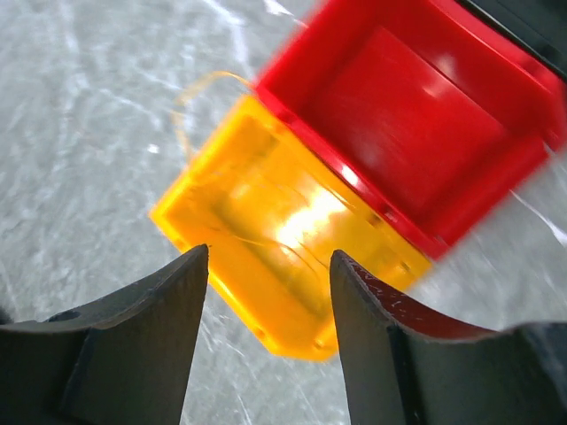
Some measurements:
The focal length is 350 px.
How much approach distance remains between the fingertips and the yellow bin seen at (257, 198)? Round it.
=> Approximately 13 cm.
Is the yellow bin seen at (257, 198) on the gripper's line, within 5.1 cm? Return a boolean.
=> False
